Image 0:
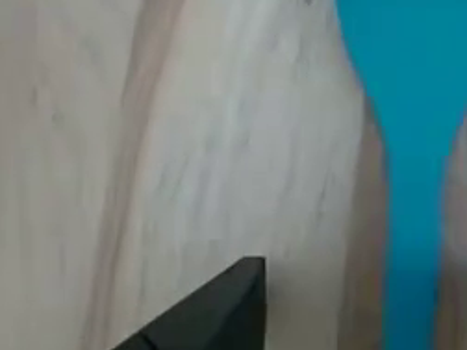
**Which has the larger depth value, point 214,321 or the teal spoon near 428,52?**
teal spoon near 428,52

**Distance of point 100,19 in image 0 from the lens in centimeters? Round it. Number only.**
13

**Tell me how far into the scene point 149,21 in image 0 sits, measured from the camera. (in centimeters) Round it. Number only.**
13

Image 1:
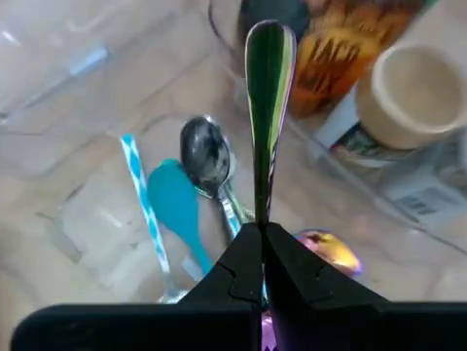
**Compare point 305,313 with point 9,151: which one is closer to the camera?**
point 305,313

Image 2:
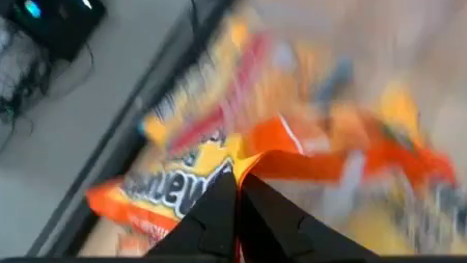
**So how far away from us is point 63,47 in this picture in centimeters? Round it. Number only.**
192

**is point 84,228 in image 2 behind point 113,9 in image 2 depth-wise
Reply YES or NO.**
NO.

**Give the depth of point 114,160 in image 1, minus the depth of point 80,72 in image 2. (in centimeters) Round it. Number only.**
-170

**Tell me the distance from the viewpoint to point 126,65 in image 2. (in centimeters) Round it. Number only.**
177

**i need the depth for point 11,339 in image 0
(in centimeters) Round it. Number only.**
12

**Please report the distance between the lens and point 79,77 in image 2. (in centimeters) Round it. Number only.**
194

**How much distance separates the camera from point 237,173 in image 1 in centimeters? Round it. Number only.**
28

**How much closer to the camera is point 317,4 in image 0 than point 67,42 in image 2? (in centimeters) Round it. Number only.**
182

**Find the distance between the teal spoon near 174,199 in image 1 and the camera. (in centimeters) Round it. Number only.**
26

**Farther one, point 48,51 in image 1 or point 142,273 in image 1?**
point 48,51 in image 1

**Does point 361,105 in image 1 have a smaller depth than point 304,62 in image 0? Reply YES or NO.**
NO.

